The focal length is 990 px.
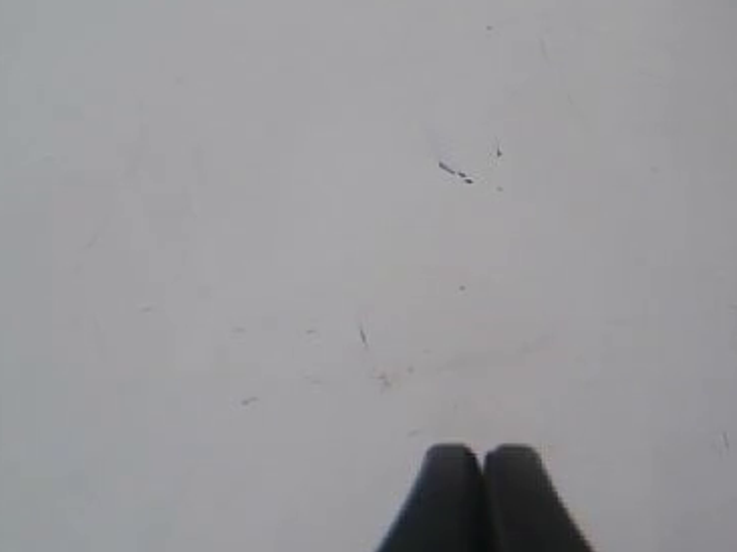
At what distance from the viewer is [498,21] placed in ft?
1.304

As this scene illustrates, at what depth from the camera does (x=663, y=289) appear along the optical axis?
0.298 m

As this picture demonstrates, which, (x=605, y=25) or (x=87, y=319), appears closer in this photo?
(x=87, y=319)

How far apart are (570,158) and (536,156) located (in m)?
0.012

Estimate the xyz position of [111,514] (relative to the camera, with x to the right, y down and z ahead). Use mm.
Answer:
(-63, 60, 259)

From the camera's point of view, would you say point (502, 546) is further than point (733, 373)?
No

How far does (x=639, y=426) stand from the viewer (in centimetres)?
26.3

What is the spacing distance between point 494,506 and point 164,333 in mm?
217

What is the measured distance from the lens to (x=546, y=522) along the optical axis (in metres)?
0.095

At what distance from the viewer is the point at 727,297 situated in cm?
29.3

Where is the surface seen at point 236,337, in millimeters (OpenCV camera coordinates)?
(-38, 18, 298)

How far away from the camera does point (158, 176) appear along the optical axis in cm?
35.1

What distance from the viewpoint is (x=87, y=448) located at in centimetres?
27.5

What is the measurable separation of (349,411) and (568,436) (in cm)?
6.0

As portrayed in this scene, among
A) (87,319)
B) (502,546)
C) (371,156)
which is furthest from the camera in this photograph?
(371,156)

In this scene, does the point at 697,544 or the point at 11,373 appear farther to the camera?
the point at 11,373

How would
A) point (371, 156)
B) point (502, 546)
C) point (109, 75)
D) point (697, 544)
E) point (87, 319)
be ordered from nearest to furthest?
point (502, 546) → point (697, 544) → point (87, 319) → point (371, 156) → point (109, 75)

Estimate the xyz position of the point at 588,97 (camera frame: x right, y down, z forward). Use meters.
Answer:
(0.082, -0.066, 0.362)

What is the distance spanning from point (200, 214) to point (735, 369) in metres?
0.178

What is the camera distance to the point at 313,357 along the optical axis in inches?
11.43

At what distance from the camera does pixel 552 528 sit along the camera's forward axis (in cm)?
9.4

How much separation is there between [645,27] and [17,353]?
0.850 feet

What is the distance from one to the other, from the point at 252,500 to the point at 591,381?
0.097m
